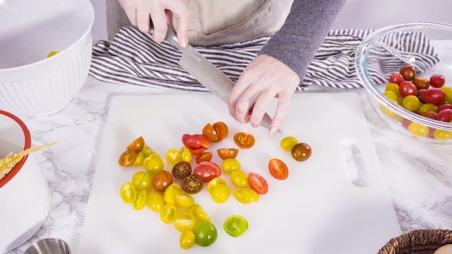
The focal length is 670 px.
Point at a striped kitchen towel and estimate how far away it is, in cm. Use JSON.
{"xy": [233, 58], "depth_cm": 101.4}
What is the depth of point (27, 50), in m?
0.954
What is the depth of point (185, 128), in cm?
93.2
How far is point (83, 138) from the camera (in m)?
0.921
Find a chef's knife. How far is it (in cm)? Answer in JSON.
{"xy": [206, 73], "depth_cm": 90.3}
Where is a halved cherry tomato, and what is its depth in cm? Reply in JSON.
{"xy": [207, 170], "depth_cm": 84.8}
